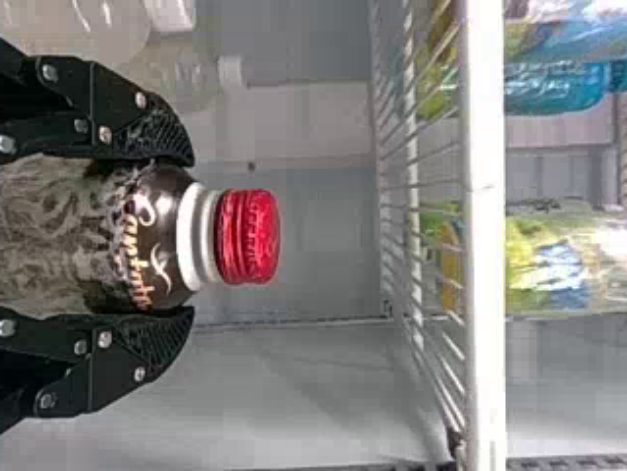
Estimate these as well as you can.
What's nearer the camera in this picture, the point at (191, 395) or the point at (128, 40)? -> the point at (128, 40)
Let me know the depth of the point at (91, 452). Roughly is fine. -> roughly 0.26 m
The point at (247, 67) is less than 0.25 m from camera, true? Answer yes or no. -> no
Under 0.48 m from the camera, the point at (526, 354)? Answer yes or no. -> yes
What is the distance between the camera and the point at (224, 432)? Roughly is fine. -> roughly 0.27 m
